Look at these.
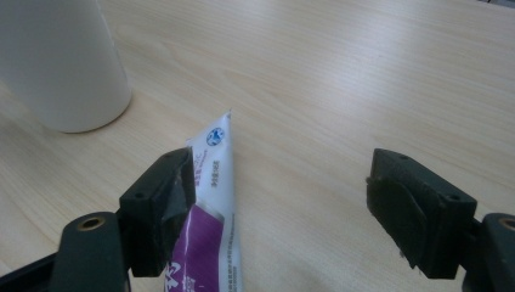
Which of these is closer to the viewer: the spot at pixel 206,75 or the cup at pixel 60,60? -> The cup at pixel 60,60.
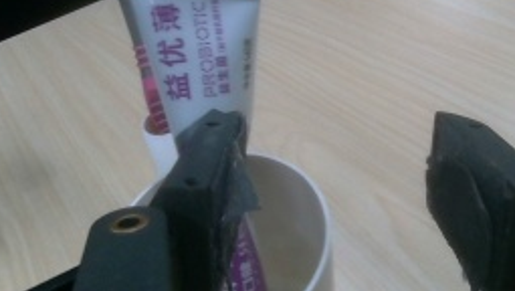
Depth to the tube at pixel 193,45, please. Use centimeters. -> About 12.9 centimeters.
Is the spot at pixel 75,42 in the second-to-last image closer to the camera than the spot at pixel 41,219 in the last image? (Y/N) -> Y.
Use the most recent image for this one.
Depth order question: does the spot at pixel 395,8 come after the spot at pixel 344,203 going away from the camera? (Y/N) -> Y.
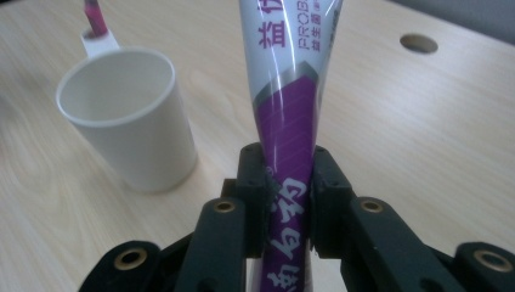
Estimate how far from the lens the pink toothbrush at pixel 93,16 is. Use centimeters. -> About 19.6 centimeters.
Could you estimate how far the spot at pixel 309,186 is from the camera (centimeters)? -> About 8.1 centimeters.
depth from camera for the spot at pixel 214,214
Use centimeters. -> About 6.5 centimeters.
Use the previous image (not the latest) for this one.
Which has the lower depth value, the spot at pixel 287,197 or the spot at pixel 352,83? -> The spot at pixel 287,197.
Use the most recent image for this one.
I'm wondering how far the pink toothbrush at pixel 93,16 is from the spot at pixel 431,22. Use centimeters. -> About 45.0 centimeters.
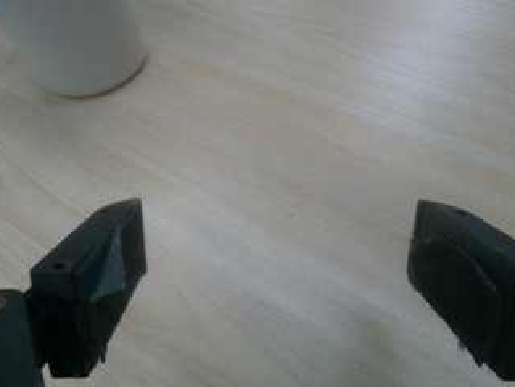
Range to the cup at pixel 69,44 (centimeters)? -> About 17.5 centimeters.
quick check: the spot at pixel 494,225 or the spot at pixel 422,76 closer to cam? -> The spot at pixel 494,225.
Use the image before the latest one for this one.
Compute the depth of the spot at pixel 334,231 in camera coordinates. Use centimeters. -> About 7.5 centimeters.
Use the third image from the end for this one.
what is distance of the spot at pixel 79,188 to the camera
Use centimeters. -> About 31.9 centimeters.
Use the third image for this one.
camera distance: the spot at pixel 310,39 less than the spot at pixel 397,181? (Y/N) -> Y.
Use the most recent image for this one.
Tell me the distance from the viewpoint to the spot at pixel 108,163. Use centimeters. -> About 17.2 centimeters.
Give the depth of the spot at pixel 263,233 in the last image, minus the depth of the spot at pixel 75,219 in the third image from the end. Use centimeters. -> -15.4 centimeters.
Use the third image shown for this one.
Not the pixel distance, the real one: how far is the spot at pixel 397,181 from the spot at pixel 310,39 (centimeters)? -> About 20.6 centimeters.
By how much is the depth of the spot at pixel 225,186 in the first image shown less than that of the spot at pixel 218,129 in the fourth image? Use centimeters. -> 3.8 centimeters.
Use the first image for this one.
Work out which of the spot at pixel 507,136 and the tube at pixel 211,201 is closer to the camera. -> The tube at pixel 211,201.
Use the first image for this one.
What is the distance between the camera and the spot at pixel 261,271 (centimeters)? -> About 14.1 centimeters.
